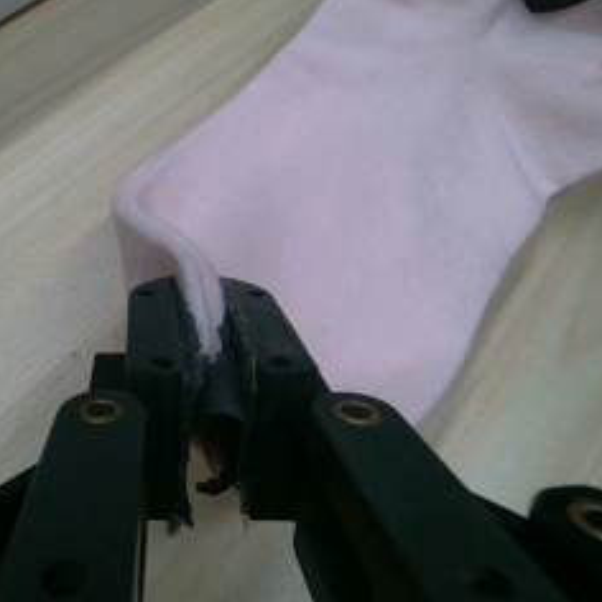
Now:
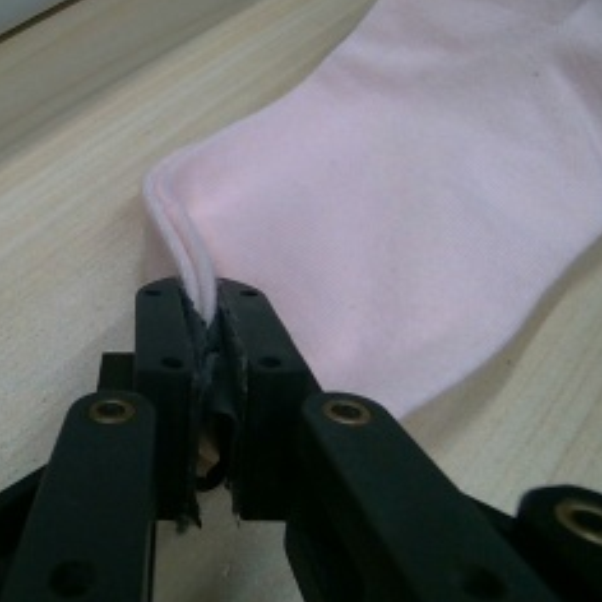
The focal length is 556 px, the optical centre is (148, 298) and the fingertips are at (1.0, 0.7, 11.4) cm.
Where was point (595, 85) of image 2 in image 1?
[511, 95]
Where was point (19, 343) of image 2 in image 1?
[6, 319]
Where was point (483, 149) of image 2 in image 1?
[426, 151]
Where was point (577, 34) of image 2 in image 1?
[493, 49]
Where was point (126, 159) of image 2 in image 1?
[98, 152]
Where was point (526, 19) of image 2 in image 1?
[453, 29]
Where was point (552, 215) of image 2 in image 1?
[487, 218]
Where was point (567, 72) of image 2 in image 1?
[490, 81]
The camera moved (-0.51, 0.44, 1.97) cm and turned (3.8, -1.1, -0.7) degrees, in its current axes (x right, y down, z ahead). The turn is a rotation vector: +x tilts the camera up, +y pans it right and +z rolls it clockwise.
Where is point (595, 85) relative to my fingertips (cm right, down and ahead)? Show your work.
Match in image 1: (511, 95)
Lens distortion: small
Corrected for the turn = (511, 95) rotated by (-3.8, 1.1, 0.7) degrees = (521, 138)
Disparity in x = 521 - 595 = -74 px
Pixels from centre = 521 - 148 = 373 px
Depth = (focal length * move right - pixels from centre * move ahead) / disparity = (556 * (-0.51) - 373 * 1.97) / (-74) = (-283.56 - 734.81) / (-74) = -1018.37 / (-74) = 13.8 cm
Right of the camera ~ 11.2 cm
Down from the camera ~ -5.4 cm
From the fingertips = (right, down, depth) - fingertips = (11.2, -5.4, 13.8) - (1.0, 0.7, 11.4) = (10.2, -6.1, 2.4) cm
Would closing now pinch that exact spot? no
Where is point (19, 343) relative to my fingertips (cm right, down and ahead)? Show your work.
Match in image 1: (6, 319)
Lens distortion: small
Corrected for the turn = (6, 319) rotated by (-3.8, 1.1, 0.7) degrees = (16, 354)
Disparity in y = 354 - 343 = 11 px
Pixels from centre = 354 - 298 = 56 px
Depth = (focal length * move down - pixels from centre * move ahead) / disparity = (556 * 0.44 - 56 * 1.97) / 11 = (244.64 - 110.32) / 11 = 134.32 / 11 = 12.2 cm
Right of the camera = (x - centre x) * depth / focal length = (19 - 148) * 12.2 / 556 = -2.8 cm
Down from the camera = (y - centre y) * depth / focal length = (343 - 298) * 12.2 / 556 = 1.0 cm
From the fingertips = (right, down, depth) - fingertips = (-2.8, 1.0, 12.2) - (1.0, 0.7, 11.4) = (-3.8, 0.3, 0.8) cm
Would closing now pinch that exact spot? maybe
